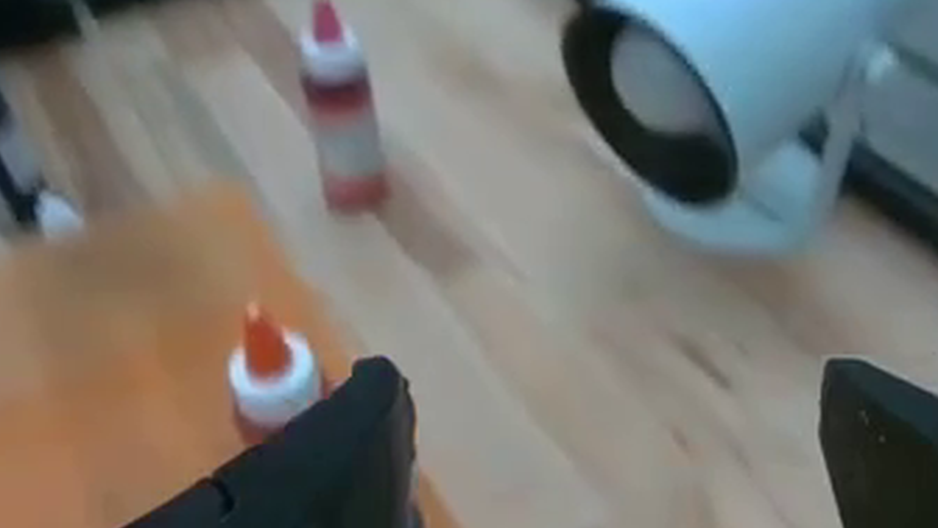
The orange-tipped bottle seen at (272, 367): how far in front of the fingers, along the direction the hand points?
That'd be 14.8 cm.
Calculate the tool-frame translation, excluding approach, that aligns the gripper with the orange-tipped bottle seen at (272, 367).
Shift 9.0 cm to the left and 7.7 cm down.
